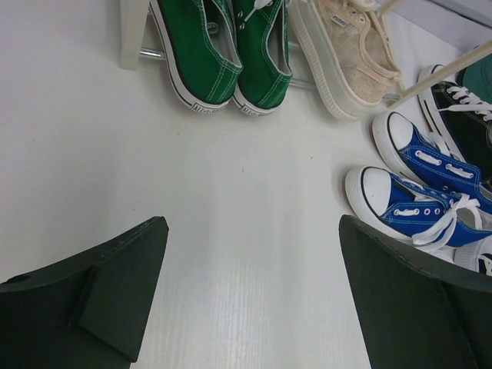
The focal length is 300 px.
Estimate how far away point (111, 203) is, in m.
0.293
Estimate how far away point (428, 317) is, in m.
0.073
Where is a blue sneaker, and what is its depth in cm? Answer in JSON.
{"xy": [424, 159], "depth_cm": 45.8}
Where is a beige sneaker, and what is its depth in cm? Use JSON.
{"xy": [342, 38], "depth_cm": 37.7}
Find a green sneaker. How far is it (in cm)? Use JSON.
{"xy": [195, 28], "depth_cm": 29.8}
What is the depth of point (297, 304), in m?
0.352
